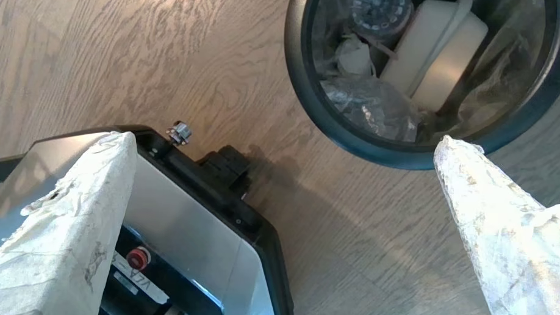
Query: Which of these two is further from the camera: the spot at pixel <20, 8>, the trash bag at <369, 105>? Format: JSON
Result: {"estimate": "spot at pixel <20, 8>"}
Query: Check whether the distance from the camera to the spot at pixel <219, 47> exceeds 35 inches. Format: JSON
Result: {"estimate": false}
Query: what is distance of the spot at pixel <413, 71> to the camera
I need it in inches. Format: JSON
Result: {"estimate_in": 17.4}
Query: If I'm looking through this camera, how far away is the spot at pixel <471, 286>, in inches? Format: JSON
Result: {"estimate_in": 25.2}
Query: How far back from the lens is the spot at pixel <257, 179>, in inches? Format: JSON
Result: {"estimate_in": 27.2}
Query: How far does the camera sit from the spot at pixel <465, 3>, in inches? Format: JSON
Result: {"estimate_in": 16.0}
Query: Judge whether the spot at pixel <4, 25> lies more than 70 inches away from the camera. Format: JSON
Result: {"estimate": false}
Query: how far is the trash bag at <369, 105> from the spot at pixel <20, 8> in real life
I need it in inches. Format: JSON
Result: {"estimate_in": 29.8}
